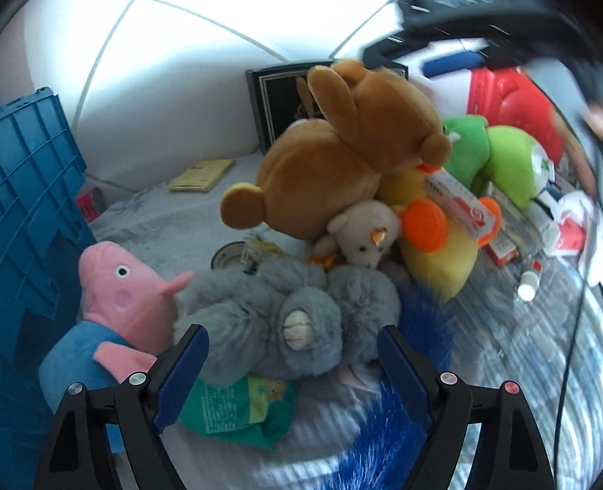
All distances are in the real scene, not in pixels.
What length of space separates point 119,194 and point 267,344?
55.4 cm

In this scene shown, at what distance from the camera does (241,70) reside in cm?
38.3

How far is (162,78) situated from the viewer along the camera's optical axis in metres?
0.338

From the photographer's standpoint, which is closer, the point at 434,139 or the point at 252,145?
the point at 434,139

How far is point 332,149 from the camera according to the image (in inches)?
6.68

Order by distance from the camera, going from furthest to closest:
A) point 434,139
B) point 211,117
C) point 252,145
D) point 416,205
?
point 252,145 > point 211,117 > point 416,205 > point 434,139

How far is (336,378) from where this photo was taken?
0.569 ft

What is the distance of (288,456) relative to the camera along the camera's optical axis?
13.2 centimetres

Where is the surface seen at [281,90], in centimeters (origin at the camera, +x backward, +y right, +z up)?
(-32.6, -2.8, 24.0)

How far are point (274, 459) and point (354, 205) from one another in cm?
20.3

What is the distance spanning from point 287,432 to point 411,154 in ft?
0.743

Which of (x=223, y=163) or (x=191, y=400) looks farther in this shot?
(x=223, y=163)

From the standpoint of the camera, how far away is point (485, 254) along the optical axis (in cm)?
24.7

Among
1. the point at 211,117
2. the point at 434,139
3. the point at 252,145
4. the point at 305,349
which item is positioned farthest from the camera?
the point at 252,145

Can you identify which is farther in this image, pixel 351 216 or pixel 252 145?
pixel 252 145

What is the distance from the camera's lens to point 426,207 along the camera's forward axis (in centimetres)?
17.4

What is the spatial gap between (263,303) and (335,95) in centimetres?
15.2

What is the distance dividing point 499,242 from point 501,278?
43mm

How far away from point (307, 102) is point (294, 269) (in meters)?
0.302

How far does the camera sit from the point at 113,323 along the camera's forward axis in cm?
14.5

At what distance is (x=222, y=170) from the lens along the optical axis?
430mm

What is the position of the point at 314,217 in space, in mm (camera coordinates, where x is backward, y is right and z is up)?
(-182, 10, 20)

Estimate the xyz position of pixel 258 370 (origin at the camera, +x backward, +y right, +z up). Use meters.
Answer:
(-0.140, -0.027, -0.079)
